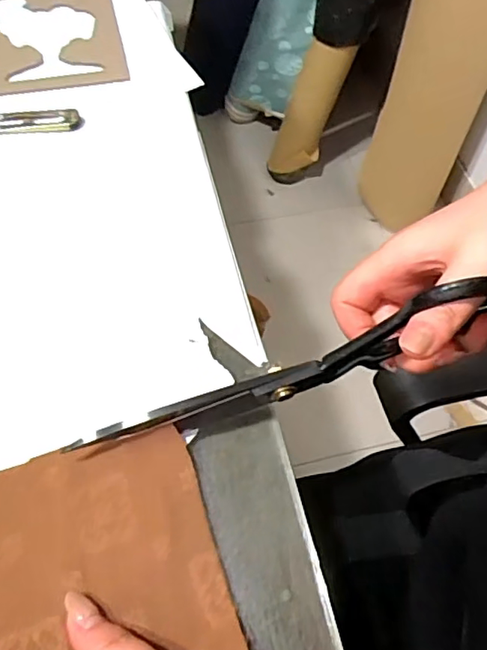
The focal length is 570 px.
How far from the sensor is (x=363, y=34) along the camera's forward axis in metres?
1.16

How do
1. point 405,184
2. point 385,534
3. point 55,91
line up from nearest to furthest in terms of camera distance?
point 385,534
point 55,91
point 405,184

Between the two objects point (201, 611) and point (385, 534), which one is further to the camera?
point (385, 534)

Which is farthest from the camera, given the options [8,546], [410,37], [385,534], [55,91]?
[410,37]

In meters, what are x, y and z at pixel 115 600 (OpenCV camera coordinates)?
(-0.060, 0.130, 0.274)

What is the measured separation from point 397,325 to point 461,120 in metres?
1.11

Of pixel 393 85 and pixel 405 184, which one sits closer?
pixel 393 85

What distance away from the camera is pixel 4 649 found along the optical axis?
26.2cm

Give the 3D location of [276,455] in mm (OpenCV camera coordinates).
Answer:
(19, 73, 320)

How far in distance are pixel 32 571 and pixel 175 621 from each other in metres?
0.07

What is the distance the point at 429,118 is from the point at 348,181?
0.922 ft

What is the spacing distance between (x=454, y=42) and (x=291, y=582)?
3.744ft

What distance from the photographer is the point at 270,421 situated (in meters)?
0.33

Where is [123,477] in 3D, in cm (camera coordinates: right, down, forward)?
(-6.2, 7.9, 30.0)

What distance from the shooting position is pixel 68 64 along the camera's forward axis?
487 mm

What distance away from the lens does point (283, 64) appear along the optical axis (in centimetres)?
134.9

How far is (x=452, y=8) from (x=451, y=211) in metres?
0.98

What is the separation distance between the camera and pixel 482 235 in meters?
0.27

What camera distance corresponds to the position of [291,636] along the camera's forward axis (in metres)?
0.27

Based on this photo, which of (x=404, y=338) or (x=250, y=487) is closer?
(x=404, y=338)

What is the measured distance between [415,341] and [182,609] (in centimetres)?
16.7

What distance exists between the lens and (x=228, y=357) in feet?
1.14

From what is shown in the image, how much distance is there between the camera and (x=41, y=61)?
0.48 meters
